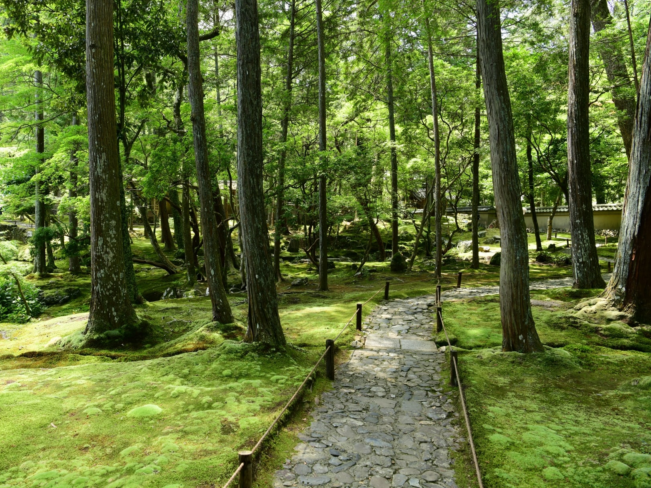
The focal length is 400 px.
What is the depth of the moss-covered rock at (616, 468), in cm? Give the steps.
Edges: (607, 462), (629, 473)
True size ≈ 20.4 cm
Apparent size = √((629 - 607)² + (473 - 462)²) = 25 px
Depth = focal length × true size / apparent size = 400 × 20.4 / 25 = 326.4 cm
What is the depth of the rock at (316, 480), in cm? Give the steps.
Edges: (298, 480), (330, 480)
True size ≈ 27.8 cm
Apparent size = 330 - 298 = 32 px
Depth = focal length × true size / apparent size = 400 × 27.8 / 32 = 347.5 cm
